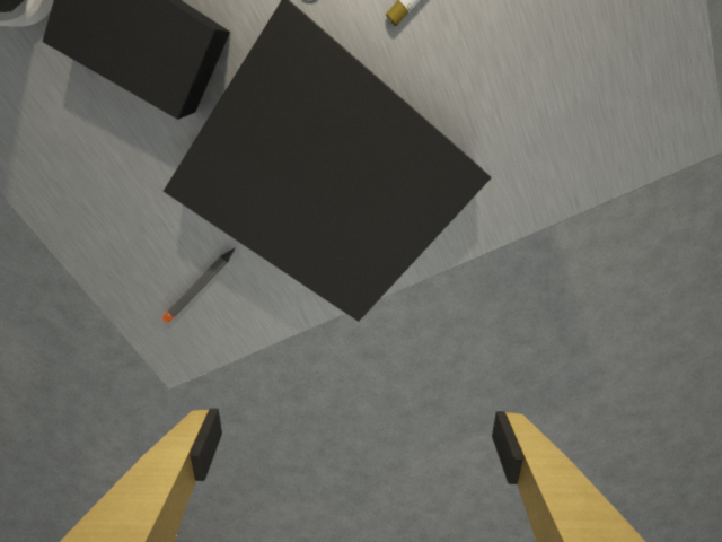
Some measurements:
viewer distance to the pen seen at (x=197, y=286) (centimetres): 47.1
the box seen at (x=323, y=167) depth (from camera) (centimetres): 36.8
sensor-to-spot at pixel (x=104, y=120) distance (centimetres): 40.8
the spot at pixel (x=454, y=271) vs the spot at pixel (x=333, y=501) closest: spot at pixel (x=454, y=271)
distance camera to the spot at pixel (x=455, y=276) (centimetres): 147.2
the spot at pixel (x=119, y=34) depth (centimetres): 33.7
